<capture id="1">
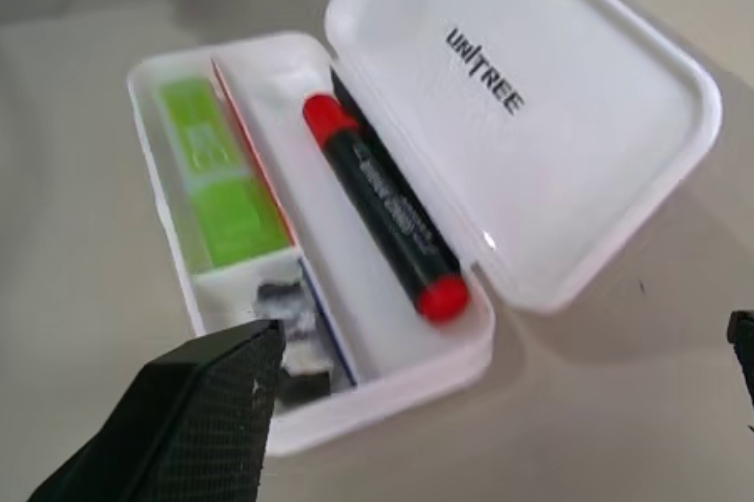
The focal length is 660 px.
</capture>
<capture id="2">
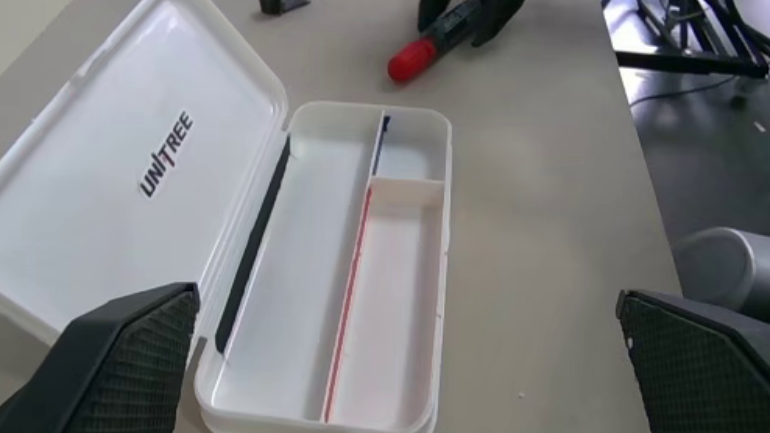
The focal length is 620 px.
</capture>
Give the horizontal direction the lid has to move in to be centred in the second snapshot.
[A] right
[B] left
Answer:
A
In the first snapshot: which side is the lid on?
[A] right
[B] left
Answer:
A
